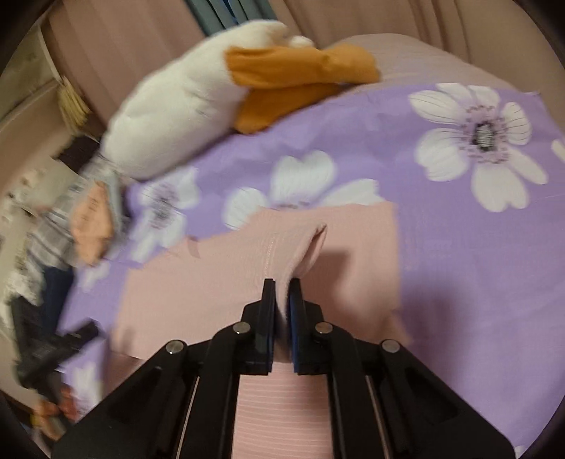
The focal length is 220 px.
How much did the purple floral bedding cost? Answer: Can't tell from the photo
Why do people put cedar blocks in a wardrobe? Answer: To help keep moths away
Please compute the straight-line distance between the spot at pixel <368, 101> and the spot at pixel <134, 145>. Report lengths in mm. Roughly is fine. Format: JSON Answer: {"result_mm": 396}
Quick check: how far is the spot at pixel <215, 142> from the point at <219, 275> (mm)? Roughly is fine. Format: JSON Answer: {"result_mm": 237}
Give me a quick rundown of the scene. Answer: A pale pink piece of clothing or fabric lies on a purple bedspread with large white flowers, and two dark gripper fingers reach in over it. Behind it are a fluffy white item and a folded mustard-orange cloth. More fabric and clutter sit along the left side.
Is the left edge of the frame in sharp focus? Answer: No, it's blurry
